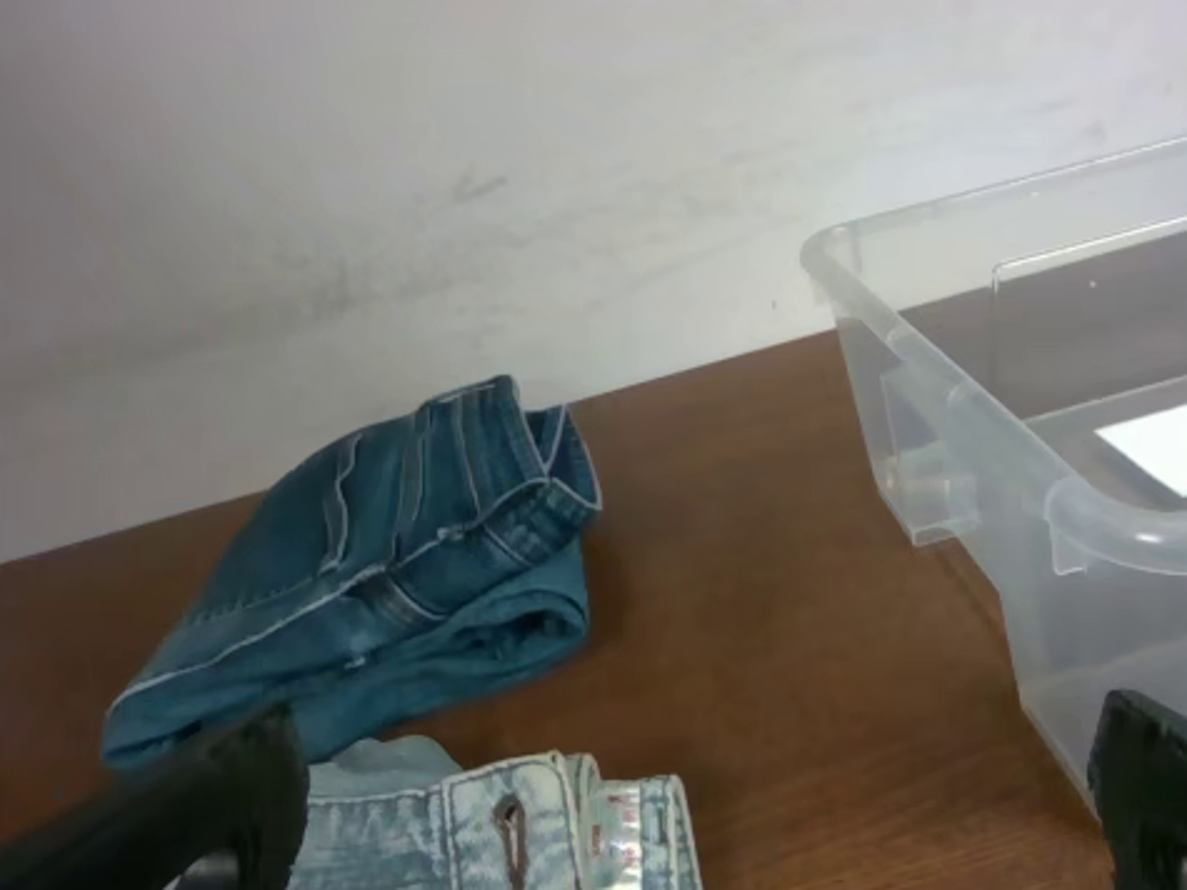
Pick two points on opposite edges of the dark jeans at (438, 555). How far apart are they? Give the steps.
Real span ≈ 22.1 cm
Edges: (145, 667), (598, 494)
Span in pixels = √((598 − 145)² + (667 − 494)²) = 485 px
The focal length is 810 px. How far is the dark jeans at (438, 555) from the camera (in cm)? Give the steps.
Depth = focal length × real span ÷ span in pixels = 810 × 22.1 ÷ 485 = 36.9 cm
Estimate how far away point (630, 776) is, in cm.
30.9
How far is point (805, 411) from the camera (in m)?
0.53
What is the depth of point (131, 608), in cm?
51.0
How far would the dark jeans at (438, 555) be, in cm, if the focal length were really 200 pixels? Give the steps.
Depth = focal length × real span ÷ span in pixels = 200 × 22.1 ÷ 485 = 9.1 cm
